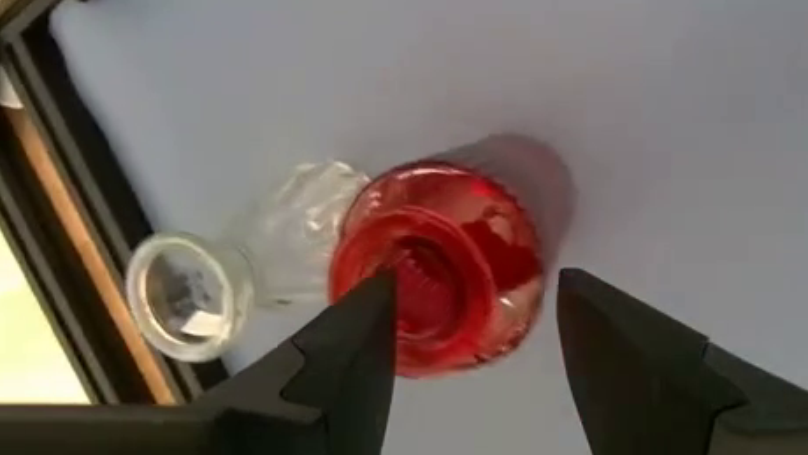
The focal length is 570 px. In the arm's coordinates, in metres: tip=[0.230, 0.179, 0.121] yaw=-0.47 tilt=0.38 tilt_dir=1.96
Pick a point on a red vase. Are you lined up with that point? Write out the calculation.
Red vase: at (436, 273)
Spot straight below the gripper: (490, 272)
Gap right in the picture ≈ -0.012 m
Gap up in the picture ≈ -0.001 m
Picture right, in the arm's axes = (cos(yaw), sin(yaw)) = (cos(-0.47), sin(-0.47)) = (0.892, -0.453)
Picture up, in the arm's axes = (-sin(yaw), cos(yaw)) = (0.453, 0.892)
Move = gap right * picture right + gap up * picture up = -0.012 * (0.892, -0.453) + (-0.001) * (0.453, 0.892) = (-0.011, 0.005) m
New position = tip + move = (0.230, 0.179) + (-0.011, 0.005) = (0.219, 0.184) m
Length of the move = sqrt((-0.011)^2 + 0.005^2) = 0.012 m
Lined up (within 0.02 m)? 0.012 < 0.02, so yes
